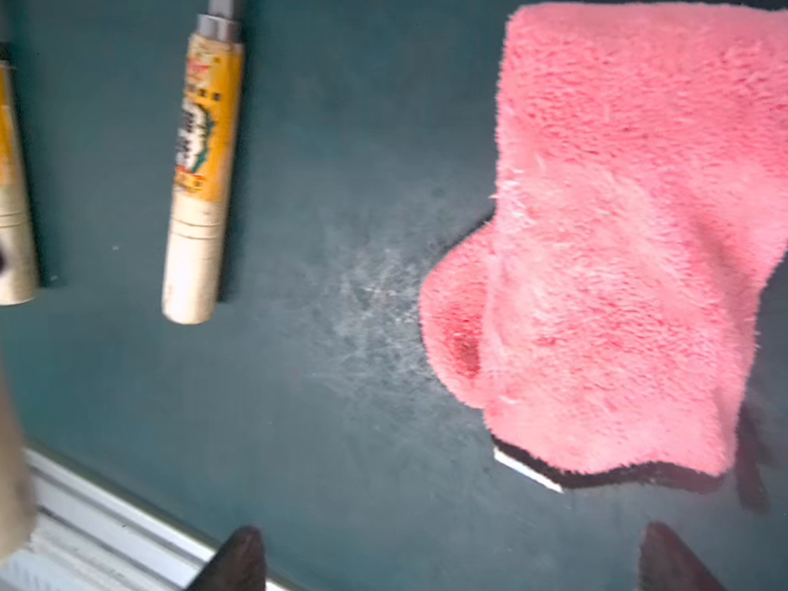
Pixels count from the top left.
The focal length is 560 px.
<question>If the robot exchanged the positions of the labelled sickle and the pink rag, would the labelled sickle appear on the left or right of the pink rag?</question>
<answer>right</answer>
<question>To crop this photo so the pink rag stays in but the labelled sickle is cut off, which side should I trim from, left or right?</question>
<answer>left</answer>
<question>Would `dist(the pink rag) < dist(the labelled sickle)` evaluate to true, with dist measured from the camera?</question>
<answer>yes</answer>
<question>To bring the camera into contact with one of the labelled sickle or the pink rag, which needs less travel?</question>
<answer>the pink rag</answer>
